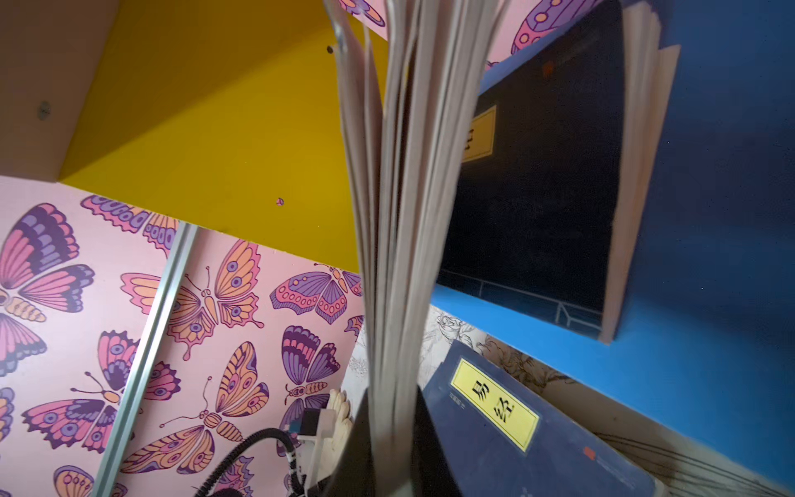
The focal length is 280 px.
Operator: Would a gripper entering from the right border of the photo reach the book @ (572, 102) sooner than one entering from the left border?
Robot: yes
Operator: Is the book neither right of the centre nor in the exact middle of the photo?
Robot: no
